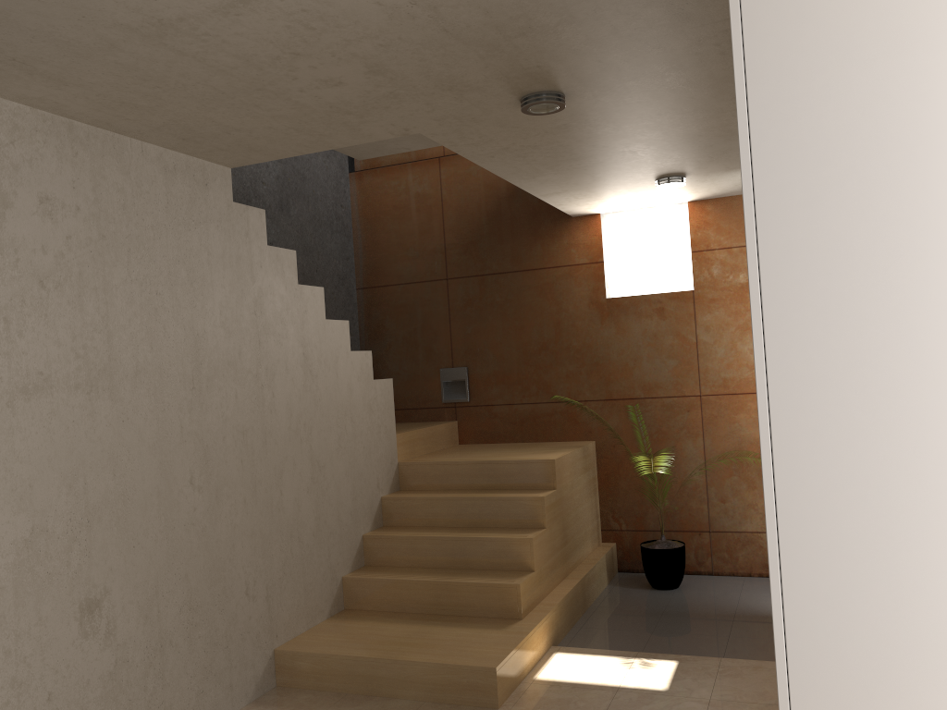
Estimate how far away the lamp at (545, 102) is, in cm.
317.8
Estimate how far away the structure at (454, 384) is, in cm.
623.4
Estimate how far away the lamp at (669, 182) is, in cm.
480.1
